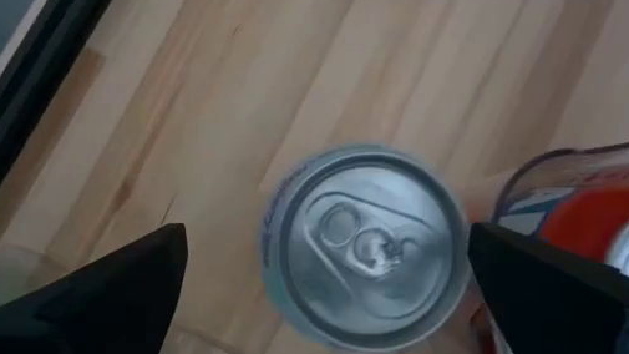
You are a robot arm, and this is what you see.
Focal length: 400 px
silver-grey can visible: True
